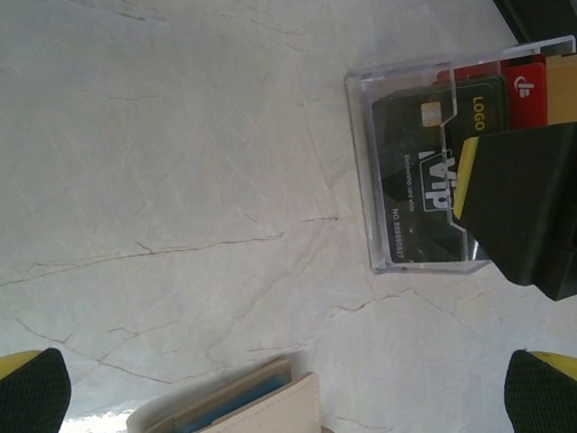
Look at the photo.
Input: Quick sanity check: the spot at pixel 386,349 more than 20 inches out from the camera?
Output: No.
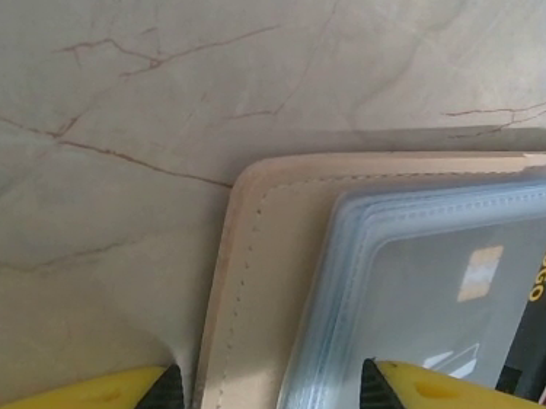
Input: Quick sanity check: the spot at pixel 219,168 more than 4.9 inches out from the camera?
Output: No.
